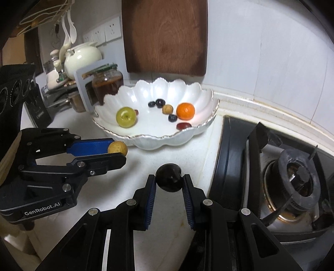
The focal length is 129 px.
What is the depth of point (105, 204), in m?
0.170
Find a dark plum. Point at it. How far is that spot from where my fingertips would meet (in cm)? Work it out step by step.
Where the fingertips would meet: pixel (169, 179), depth ≈ 12.9 cm
Dark plum: pixel (169, 180), depth ≈ 11.5 cm
Forward = object depth - fingertip depth = 11.5 - 12.9 = -1.4 cm
Right of the fingertips ≈ 0.0 cm
Down from the fingertips ≈ -0.3 cm
Total distance = √(forward² + right² + down²) = √((-1.4)² + 0.0² + (-0.3)²) = 1.4 cm
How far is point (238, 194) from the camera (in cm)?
16.7
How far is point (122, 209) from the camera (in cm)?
7.0
